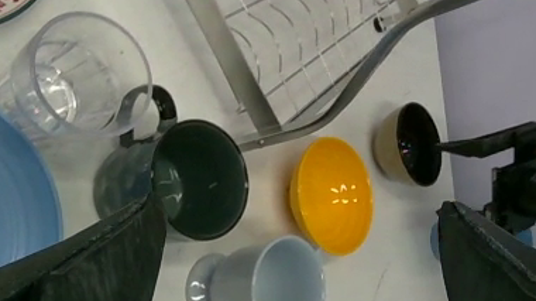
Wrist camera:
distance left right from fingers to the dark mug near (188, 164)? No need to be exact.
Left by 11cm

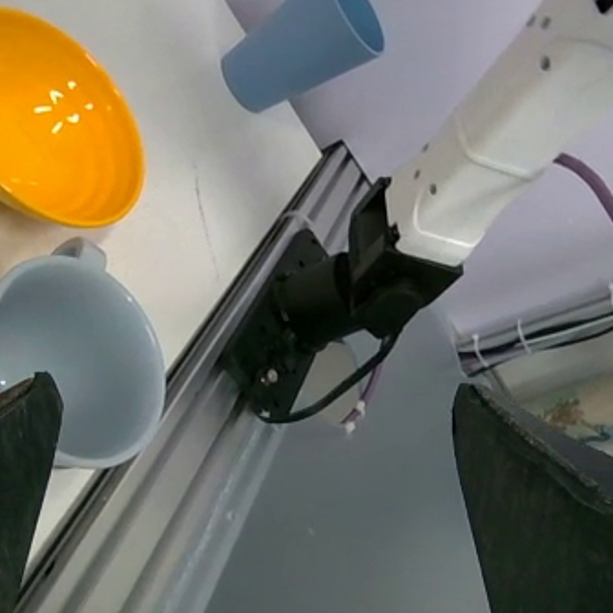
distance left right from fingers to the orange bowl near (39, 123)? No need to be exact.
Left by 14cm

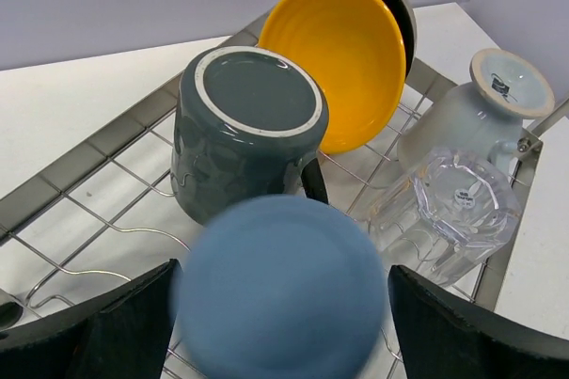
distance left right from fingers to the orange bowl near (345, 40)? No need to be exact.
Right by 4cm

